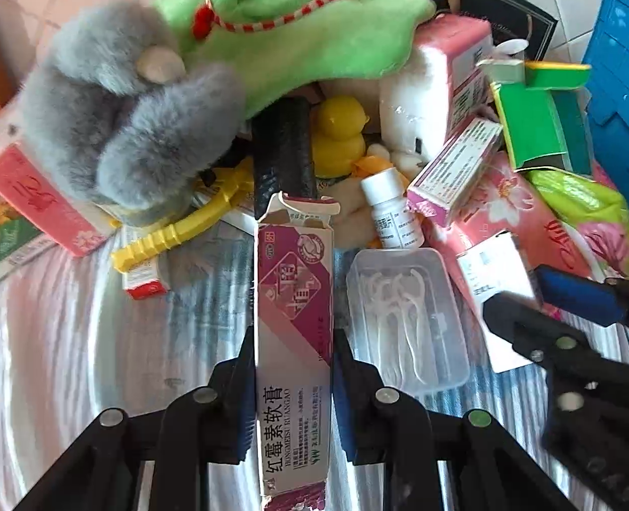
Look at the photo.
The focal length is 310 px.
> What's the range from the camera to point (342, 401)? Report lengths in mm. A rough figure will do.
87 mm.
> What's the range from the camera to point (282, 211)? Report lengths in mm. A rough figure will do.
106 mm.
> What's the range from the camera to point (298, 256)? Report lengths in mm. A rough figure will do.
107 mm.
